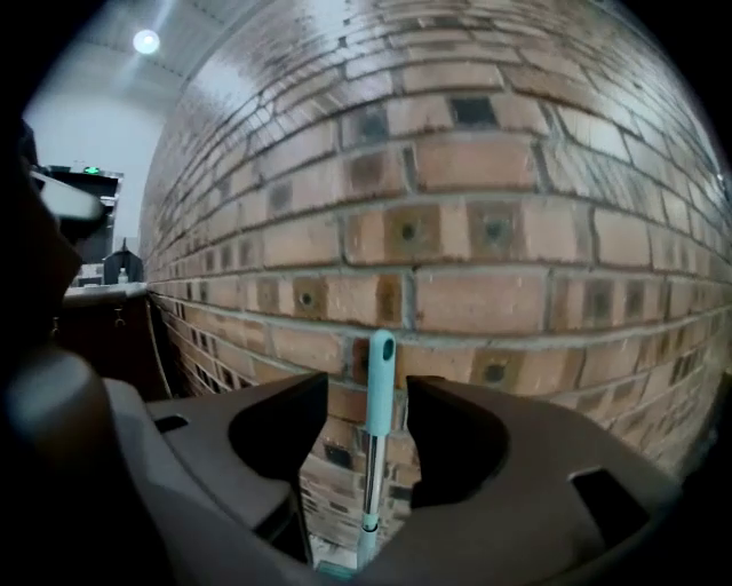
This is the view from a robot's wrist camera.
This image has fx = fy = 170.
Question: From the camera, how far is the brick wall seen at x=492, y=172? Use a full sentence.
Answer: The camera is separated from the brick wall seen at x=492, y=172 by 11.1 centimeters.

